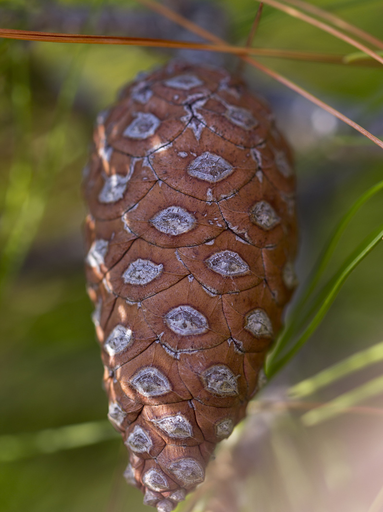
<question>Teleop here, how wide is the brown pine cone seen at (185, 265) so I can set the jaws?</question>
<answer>My estimate is 4.5 centimeters.</answer>
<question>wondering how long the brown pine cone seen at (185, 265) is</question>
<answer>My estimate is 9.7 centimeters.</answer>
